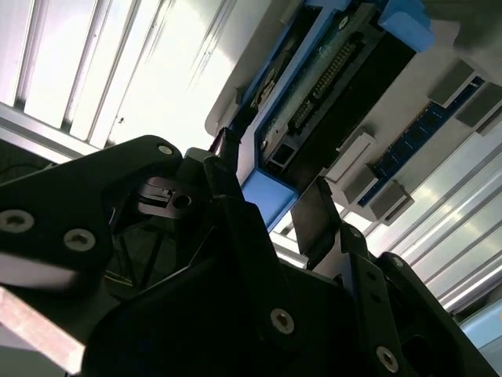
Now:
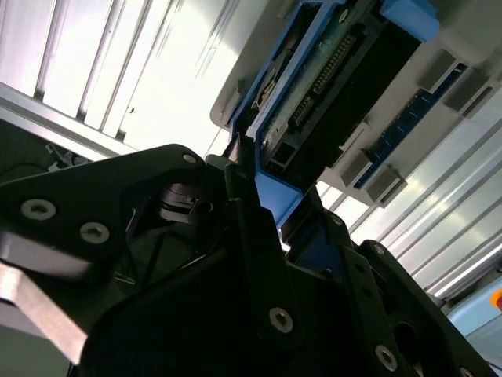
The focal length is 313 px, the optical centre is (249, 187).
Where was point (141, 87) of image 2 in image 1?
[130, 96]
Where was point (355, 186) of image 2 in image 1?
[359, 203]
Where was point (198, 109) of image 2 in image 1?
[191, 120]
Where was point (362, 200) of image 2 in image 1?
[366, 216]
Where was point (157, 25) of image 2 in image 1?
[146, 29]
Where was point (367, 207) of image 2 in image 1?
[370, 223]
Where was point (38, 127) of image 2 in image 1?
[19, 138]
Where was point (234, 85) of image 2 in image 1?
[231, 93]
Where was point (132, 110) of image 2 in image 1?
[122, 119]
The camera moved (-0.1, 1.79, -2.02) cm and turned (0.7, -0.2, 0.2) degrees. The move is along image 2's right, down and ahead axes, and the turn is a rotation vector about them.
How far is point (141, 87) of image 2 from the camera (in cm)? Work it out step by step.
In image 1: (130, 96)
Lens distortion: small
Without the rotation = (130, 96) rotated by (-0.7, 0.2, -0.2) degrees = (131, 101)
Disparity in y = 101 - 87 = 14 px
Pixels from centre = 101 - 187 = -86 px
Depth = (focal length × move down - pixels from centre × move ahead) / disparity = (313 × 1.79 - (-86) × (-2.02)) / 14 = (560.27 - 173.72) / 14 = 386.55 / 14 = 27.6 cm
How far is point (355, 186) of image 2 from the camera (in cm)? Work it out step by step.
In image 1: (359, 203)
Lens distortion: small
Without the rotation = (359, 203) rotated by (-0.7, 0.2, -0.2) degrees = (360, 206)
Disparity in y = 206 - 186 = 20 px
Pixels from centre = 206 - 187 = 19 px
Depth = (focal length × move down - pixels from centre × move ahead) / disparity = (313 × 1.79 - 19 × (-2.02)) / 20 = (560.27 - (-38.38)) / 20 = 598.65 / 20 = 29.9 cm
